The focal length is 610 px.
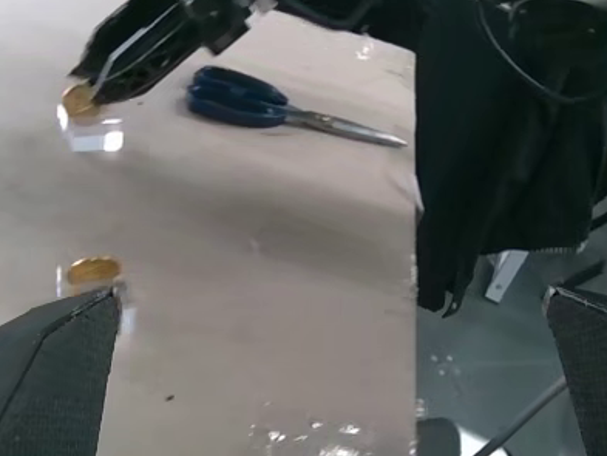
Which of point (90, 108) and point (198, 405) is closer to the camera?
point (198, 405)

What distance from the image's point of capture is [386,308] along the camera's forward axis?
30.5 centimetres

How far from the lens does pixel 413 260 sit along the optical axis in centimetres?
35.1

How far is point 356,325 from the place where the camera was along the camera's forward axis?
0.284 m

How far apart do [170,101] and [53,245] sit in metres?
0.191

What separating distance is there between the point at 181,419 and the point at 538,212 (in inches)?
25.30

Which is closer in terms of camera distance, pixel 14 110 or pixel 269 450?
pixel 269 450

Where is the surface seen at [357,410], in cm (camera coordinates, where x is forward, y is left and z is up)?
(23.9, -2.1, -7.3)

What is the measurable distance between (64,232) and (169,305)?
7.1cm

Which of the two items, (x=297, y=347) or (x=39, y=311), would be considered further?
(x=297, y=347)

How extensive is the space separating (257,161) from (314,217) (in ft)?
0.215

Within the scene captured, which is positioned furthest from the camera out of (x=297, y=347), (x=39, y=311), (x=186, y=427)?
(x=297, y=347)

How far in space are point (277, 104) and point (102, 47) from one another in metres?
0.155

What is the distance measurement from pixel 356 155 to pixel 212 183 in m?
0.129

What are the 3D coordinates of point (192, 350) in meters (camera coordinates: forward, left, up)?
(0.242, 0.045, -0.049)

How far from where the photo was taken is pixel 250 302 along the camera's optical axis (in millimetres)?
277

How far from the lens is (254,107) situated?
0.449 m

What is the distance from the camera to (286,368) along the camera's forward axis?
247mm

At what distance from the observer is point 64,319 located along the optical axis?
0.078 meters

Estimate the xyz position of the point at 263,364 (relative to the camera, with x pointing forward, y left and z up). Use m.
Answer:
(0.246, 0.016, -0.056)

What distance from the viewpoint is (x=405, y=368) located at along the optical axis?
272 millimetres

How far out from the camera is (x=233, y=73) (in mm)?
473

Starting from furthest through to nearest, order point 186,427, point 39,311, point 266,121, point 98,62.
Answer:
1. point 266,121
2. point 98,62
3. point 186,427
4. point 39,311
